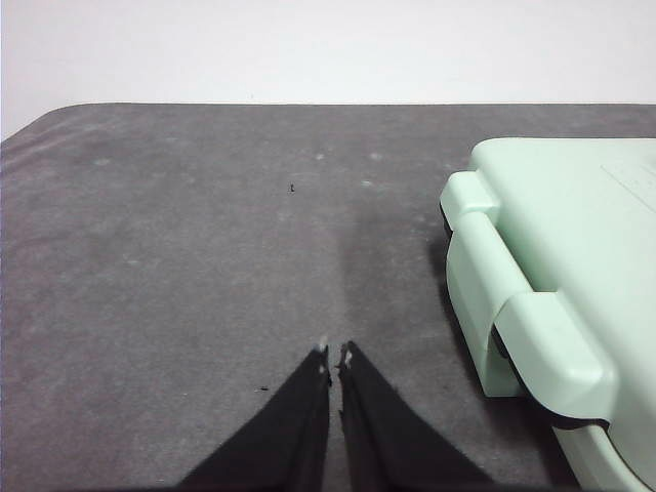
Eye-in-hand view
Along the camera's viewing axis, pixel (246, 125) is 24 in out.
The vector from pixel (246, 125) to pixel (242, 289) has a length of 13 in.
Looking through the camera, pixel (325, 28) is about 25 in away.
